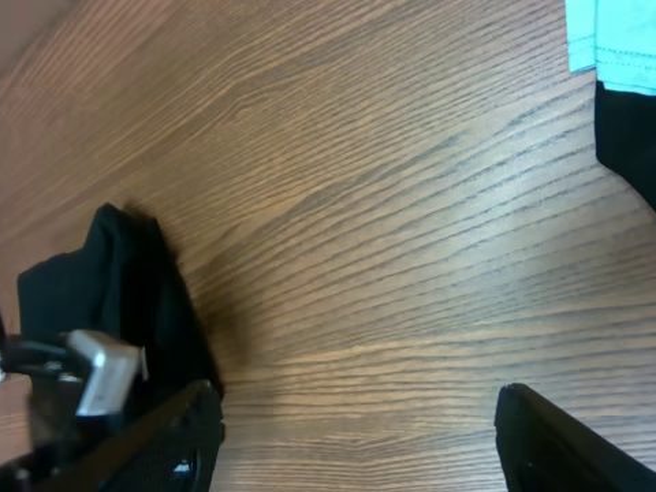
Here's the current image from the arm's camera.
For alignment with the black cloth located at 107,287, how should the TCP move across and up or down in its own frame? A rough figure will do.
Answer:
0.24m left and 0.14m down
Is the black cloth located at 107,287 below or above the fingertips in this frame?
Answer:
Above
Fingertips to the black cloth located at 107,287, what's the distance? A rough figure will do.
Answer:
Approx. 0.40m
